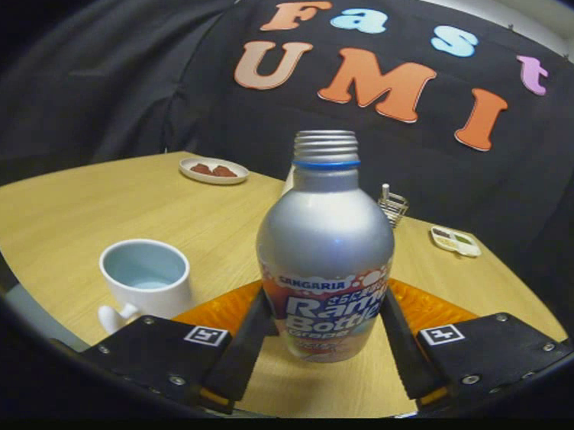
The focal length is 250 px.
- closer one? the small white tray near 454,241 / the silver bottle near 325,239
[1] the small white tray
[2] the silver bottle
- 2
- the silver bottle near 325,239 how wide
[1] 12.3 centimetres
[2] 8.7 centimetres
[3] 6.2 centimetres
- 3
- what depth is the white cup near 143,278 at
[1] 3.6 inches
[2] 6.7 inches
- 2
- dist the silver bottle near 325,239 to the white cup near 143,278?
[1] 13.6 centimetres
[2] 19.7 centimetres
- 2
